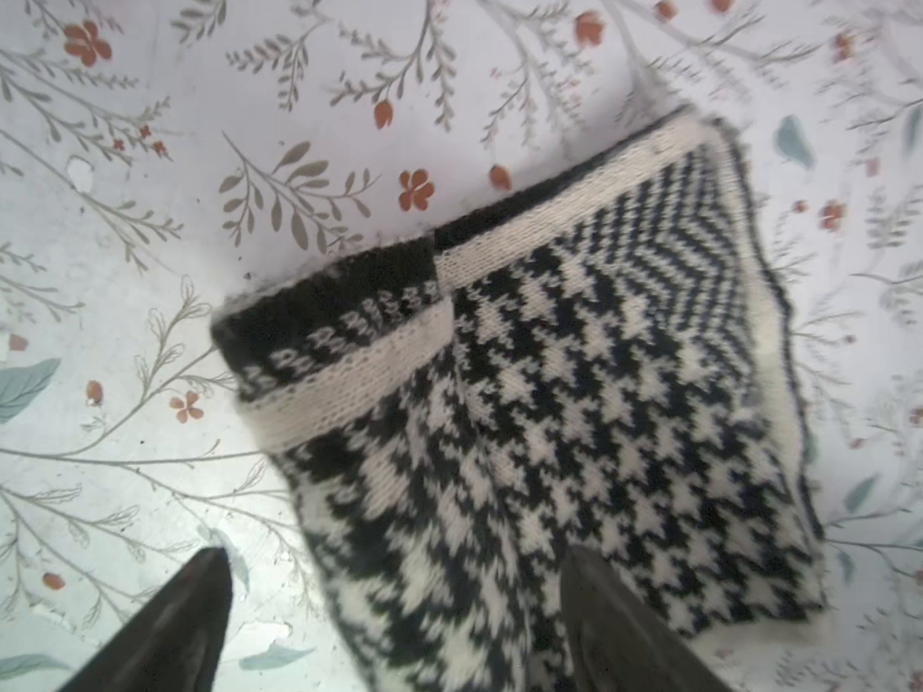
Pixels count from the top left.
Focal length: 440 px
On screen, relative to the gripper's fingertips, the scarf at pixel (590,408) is higher.
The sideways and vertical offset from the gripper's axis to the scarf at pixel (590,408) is 86 millimetres right and 38 millimetres down.
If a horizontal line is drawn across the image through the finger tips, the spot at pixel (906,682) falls below it.
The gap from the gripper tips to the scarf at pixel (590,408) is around 139 millimetres.
